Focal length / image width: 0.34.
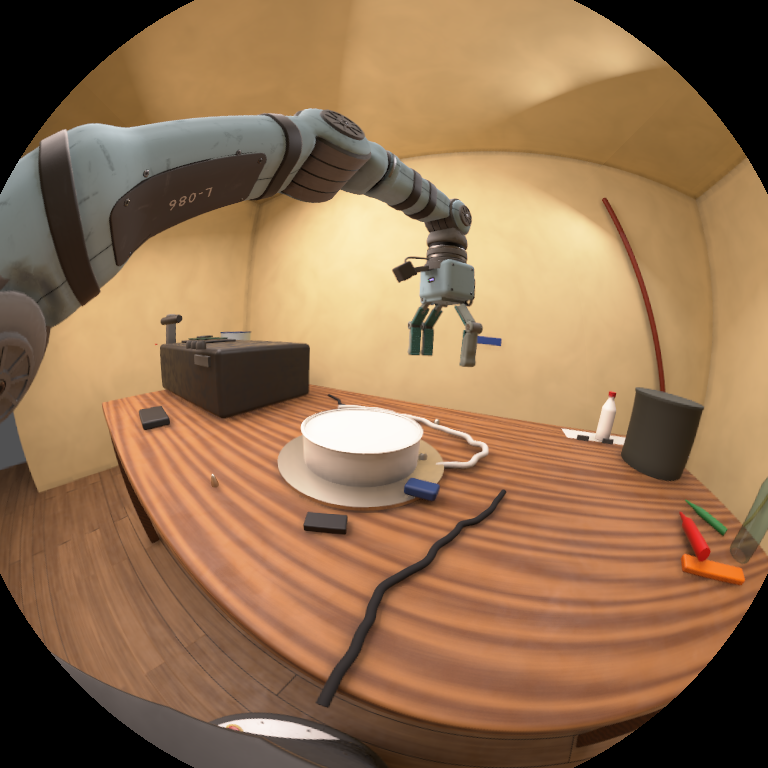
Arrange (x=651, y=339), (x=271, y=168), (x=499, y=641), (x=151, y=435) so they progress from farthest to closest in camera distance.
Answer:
1. (x=651, y=339)
2. (x=151, y=435)
3. (x=499, y=641)
4. (x=271, y=168)

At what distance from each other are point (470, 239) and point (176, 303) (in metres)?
2.46

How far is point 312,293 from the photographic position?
2.06 metres

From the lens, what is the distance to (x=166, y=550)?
794 mm

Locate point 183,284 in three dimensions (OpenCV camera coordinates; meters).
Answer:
(-1.822, -0.904, 1.727)

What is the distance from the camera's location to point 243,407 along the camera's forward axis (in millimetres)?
786

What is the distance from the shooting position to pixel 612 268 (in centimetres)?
108.6

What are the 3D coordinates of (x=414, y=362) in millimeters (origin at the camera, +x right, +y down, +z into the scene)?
(212, -150, 1785)

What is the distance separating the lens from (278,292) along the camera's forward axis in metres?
2.23

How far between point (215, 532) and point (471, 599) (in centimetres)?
36.4

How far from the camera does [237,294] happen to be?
7.613 feet

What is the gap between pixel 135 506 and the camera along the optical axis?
738mm

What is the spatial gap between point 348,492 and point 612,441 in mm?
899

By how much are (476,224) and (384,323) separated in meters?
0.97

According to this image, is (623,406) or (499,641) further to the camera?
(623,406)

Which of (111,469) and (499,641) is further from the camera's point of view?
(111,469)

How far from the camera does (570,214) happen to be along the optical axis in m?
1.13

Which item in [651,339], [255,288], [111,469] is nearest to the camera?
[651,339]

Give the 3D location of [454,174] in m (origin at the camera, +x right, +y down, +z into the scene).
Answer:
(0.516, -1.533, 1.404)

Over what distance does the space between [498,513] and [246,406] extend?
805 millimetres

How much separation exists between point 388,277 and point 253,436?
4.925 feet

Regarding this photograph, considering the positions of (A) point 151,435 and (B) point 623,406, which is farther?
(B) point 623,406

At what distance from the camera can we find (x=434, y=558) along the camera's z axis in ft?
0.97
